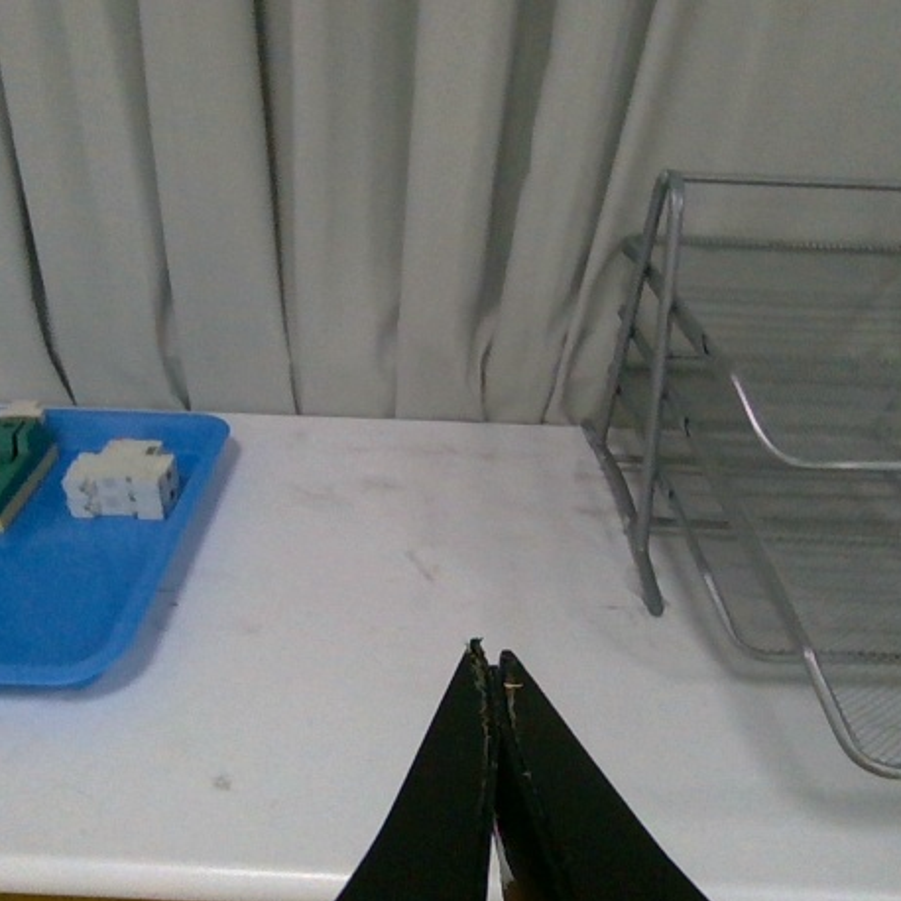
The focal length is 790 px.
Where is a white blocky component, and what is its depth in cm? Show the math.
Location: (128, 477)
Endpoints: (63, 476), (177, 480)
Apparent size = √((177 − 63)² + (480 − 476)²) = 114 px
Physical size ≈ 8.6 cm
Depth = focal length × physical size / apparent size = 790 × 8.6 / 114 = 59.6 cm
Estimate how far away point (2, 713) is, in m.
0.449
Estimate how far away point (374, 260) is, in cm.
66.5
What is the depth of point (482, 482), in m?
0.674
